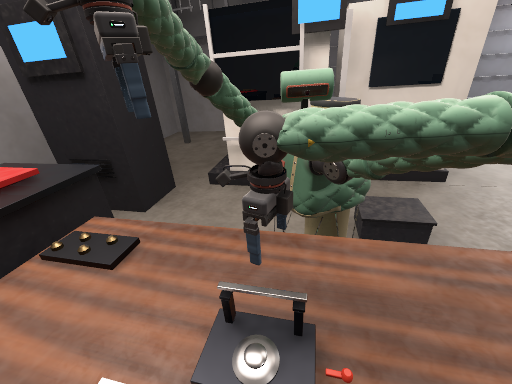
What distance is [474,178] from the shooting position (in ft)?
9.733

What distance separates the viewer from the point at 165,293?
65.2 centimetres

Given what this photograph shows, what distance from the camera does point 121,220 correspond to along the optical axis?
1.016 m

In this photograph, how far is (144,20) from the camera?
1.384 ft

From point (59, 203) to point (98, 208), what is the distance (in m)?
0.193

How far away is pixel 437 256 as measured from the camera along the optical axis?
0.705 m

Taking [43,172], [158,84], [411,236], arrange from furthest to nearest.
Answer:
[158,84] → [411,236] → [43,172]

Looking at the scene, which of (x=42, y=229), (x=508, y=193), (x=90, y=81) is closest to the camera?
(x=42, y=229)

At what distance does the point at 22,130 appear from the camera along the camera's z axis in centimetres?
321.0

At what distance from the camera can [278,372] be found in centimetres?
42.3

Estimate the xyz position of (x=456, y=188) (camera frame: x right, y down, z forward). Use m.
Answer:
(2.386, -0.042, 2.771)

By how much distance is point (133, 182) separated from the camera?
2595 mm

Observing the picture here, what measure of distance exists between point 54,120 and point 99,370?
9.473ft

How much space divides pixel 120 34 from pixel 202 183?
316.0cm

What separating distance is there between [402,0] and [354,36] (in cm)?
47.7

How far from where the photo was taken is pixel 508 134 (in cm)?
31.9

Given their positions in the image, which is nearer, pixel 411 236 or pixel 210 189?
pixel 411 236

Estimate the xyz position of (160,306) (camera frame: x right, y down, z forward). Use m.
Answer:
(-0.252, 0.303, 0.615)

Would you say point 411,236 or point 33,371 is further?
point 411,236

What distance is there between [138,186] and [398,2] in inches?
129.15

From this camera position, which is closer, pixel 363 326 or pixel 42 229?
pixel 363 326

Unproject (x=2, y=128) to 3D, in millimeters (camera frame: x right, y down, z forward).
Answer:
(-3269, -819, 3003)

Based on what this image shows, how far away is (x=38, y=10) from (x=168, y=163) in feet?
9.867
